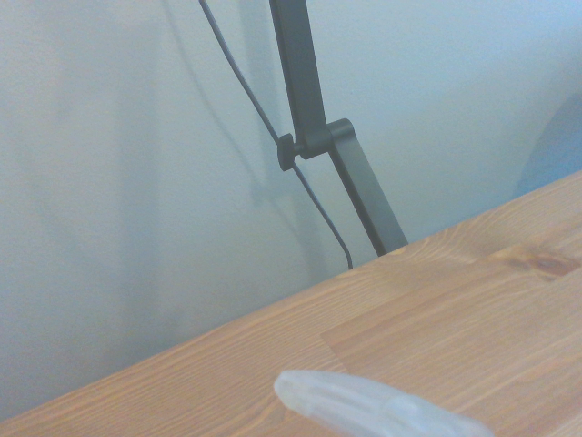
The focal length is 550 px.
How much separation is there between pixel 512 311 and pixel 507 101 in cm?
64.6

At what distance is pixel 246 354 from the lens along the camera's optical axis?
1.169 ft

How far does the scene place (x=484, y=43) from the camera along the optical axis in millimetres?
833

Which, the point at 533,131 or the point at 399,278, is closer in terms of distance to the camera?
the point at 399,278

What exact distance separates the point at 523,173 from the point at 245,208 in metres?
0.604

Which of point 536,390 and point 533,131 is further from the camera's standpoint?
point 533,131

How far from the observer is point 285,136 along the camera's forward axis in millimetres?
508

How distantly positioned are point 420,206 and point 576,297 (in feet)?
1.876

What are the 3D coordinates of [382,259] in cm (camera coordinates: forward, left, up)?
(42.8, -7.1, -3.1)

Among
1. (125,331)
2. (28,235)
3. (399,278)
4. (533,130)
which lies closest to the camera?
(399,278)

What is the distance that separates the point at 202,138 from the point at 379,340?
37.6 cm

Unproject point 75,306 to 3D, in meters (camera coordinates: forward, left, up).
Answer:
(0.674, 0.260, -0.106)

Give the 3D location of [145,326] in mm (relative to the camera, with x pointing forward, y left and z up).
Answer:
(744, 196, -145)

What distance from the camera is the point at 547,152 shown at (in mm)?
1065

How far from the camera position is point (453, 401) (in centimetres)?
32.2

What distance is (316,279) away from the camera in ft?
2.871

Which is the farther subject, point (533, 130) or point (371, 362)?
point (533, 130)

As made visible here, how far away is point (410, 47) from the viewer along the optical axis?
76.4cm

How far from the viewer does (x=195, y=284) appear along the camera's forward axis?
0.753 metres

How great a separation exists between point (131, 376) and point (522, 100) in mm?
832

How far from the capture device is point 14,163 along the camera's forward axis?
0.558 m

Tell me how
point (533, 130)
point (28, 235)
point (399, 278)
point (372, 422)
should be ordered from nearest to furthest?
1. point (372, 422)
2. point (399, 278)
3. point (28, 235)
4. point (533, 130)

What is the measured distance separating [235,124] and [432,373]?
1.367 feet
